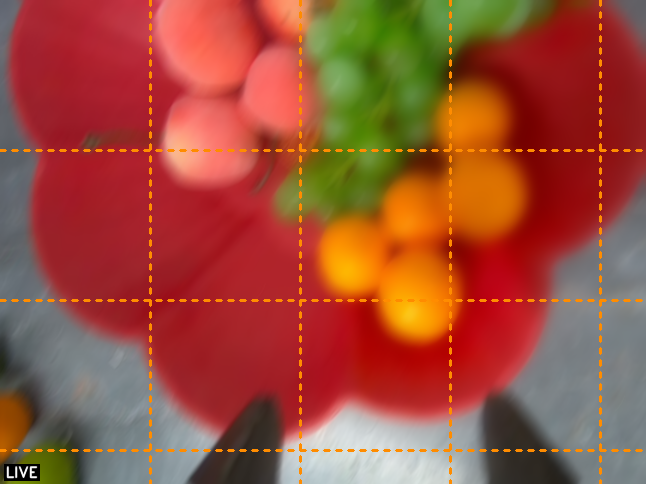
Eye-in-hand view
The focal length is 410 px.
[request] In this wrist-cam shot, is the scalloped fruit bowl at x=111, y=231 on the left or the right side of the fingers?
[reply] left
